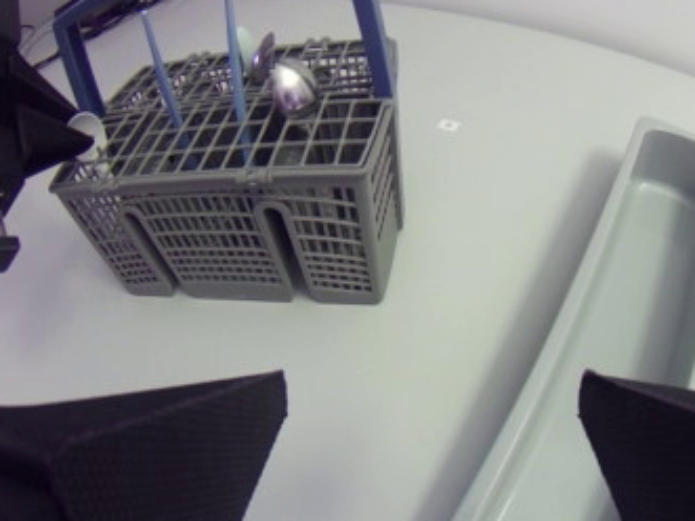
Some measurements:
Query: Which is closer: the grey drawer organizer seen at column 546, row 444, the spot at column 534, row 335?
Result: Of the grey drawer organizer seen at column 546, row 444 and the spot at column 534, row 335, the one in front from the camera's view is the grey drawer organizer seen at column 546, row 444.
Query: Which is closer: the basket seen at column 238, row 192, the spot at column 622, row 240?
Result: Of the basket seen at column 238, row 192 and the spot at column 622, row 240, the one in front from the camera's view is the basket seen at column 238, row 192.
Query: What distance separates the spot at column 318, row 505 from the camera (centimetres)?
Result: The depth of the spot at column 318, row 505 is 24.1 centimetres.
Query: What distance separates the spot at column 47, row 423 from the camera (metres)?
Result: From where the picture was taken, the spot at column 47, row 423 is about 0.051 metres away.
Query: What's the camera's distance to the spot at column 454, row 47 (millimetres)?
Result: The camera is separated from the spot at column 454, row 47 by 532 millimetres.
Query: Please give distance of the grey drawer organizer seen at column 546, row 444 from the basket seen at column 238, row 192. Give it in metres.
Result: The real-world distance between the grey drawer organizer seen at column 546, row 444 and the basket seen at column 238, row 192 is approximately 0.216 metres.
